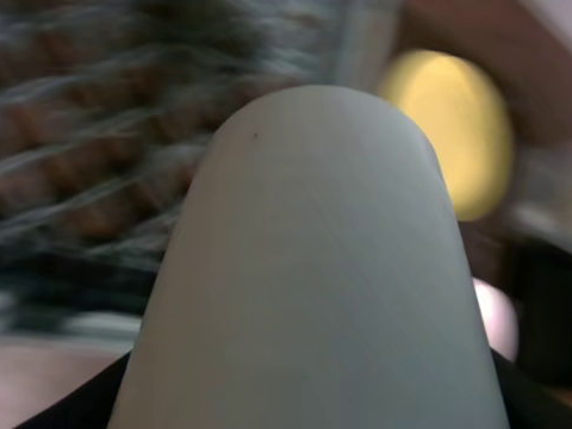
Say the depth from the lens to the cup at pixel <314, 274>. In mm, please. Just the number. 64
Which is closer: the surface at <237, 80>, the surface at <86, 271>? surface at <86, 271>
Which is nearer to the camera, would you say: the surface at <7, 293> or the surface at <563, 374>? surface at <7, 293>
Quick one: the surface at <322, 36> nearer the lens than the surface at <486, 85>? yep
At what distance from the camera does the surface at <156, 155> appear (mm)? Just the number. 299
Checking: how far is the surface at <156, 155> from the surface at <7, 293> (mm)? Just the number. 130
